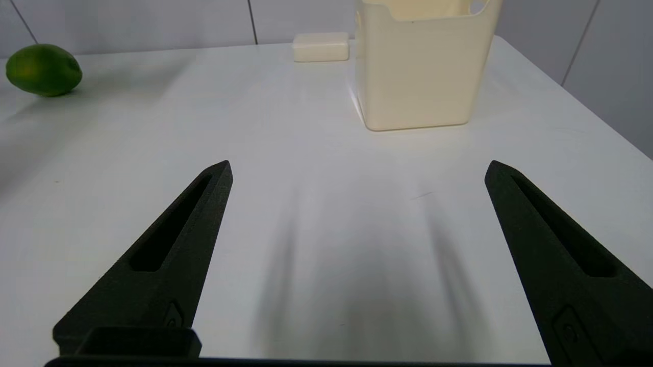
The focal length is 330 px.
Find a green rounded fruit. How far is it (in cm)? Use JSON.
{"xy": [43, 69], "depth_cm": 41.9}
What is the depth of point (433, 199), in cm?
28.3
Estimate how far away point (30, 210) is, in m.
0.288
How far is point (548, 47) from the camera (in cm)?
62.3
